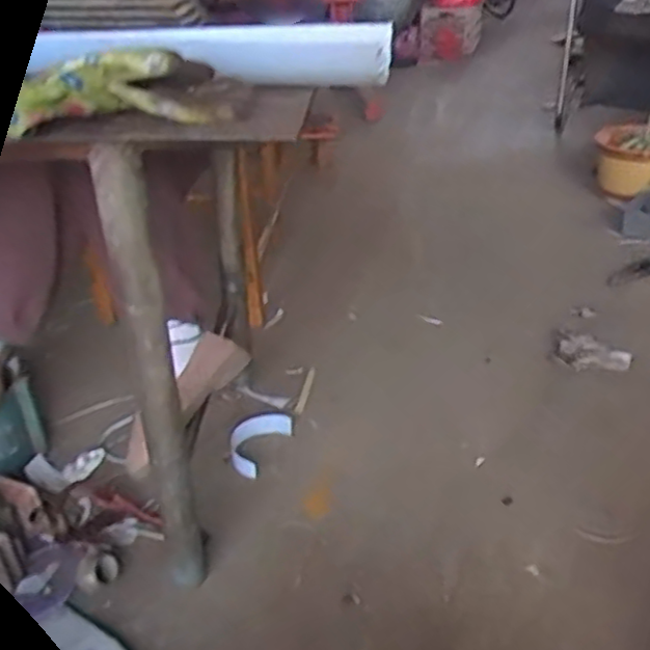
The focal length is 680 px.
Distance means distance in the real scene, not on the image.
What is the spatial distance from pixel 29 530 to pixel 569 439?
0.877 meters

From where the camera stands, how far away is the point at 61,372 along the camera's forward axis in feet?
5.105

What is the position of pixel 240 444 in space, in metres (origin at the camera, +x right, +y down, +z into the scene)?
(-0.148, 0.210, 1.193)

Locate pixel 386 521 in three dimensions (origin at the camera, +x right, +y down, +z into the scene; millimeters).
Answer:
(95, 302, 1044)

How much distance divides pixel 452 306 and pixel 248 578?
3.554ft

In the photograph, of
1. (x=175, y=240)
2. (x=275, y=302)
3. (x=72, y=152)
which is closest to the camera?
(x=72, y=152)

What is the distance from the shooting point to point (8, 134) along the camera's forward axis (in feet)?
1.831

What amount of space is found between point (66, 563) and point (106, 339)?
70.7 centimetres

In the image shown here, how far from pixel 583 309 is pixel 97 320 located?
1.109 m

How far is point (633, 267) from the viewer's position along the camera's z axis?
165.0cm

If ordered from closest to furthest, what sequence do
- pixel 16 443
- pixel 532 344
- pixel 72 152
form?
pixel 72 152
pixel 16 443
pixel 532 344

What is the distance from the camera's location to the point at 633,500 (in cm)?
103.3

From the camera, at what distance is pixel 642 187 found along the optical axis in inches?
73.76

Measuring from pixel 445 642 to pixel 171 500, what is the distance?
1.261 feet

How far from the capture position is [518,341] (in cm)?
188.4

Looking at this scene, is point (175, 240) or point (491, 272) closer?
point (175, 240)

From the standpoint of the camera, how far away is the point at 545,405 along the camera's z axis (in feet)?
4.051

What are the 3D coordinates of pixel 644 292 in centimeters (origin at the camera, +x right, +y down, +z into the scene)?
(73.4, -7.5, 156.4)

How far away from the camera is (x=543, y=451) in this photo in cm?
113.8

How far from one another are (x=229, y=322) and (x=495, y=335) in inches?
35.66

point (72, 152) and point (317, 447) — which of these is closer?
point (72, 152)

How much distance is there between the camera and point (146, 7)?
0.799 meters

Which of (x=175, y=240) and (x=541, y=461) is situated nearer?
(x=541, y=461)
